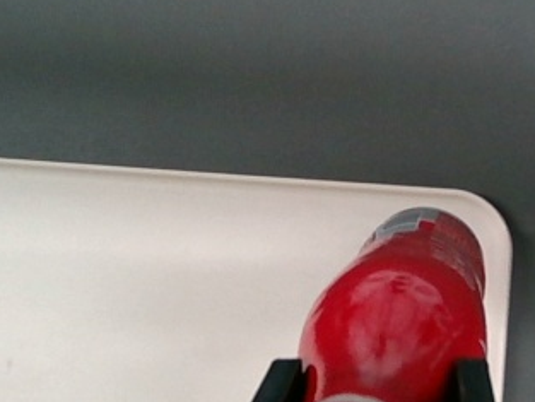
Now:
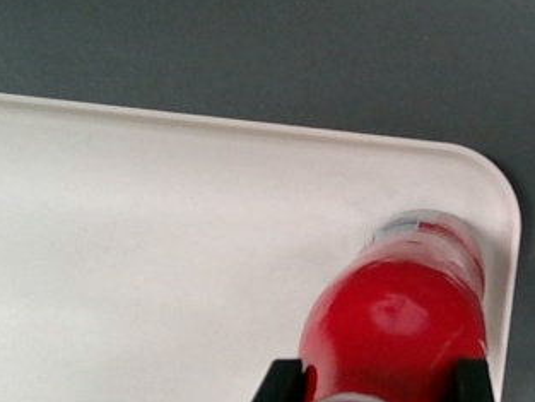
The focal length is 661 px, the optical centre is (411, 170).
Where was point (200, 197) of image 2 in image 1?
[273, 236]
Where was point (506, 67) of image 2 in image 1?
[496, 130]
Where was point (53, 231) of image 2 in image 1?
[167, 265]
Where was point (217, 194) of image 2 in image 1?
[286, 233]
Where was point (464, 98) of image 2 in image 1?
[465, 155]
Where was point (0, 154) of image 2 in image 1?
[128, 210]
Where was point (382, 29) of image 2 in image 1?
[402, 106]
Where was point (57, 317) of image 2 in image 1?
[171, 328]
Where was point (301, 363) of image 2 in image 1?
on the gripper
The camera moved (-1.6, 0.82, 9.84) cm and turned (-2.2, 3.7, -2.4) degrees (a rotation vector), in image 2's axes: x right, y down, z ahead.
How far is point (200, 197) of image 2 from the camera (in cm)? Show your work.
In image 1: (273, 236)
Lens distortion: small
Corrected for the turn = (273, 236) rotated by (2.2, -3.7, 2.4) degrees = (226, 204)
Parallax in x = 226 - 200 = 26 px
Pixels from centre = 226 - 411 = -185 px
Depth = (focal length × move right - pixels from centre × move ahead) / parallax = (661 × (-1.6) - (-185) × 9.84) / 26 = (-1057.6 - (-1820.4)) / 26 = 762.8 / 26 = 29.3 cm
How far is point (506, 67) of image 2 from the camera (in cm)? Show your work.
In image 1: (496, 130)
Lens distortion: small
Corrected for the turn = (496, 130) rotated by (2.2, -3.7, 2.4) degrees = (455, 107)
Parallax in x = 455 - 506 = -51 px
Pixels from centre = 455 - 411 = 44 px
Depth = (focal length × move right - pixels from centre × move ahead) / parallax = (661 × (-1.6) - 44 × 9.84) / (-51) = (-1057.6 - 432.96) / (-51) = -1490.56 / (-51) = 29.2 cm
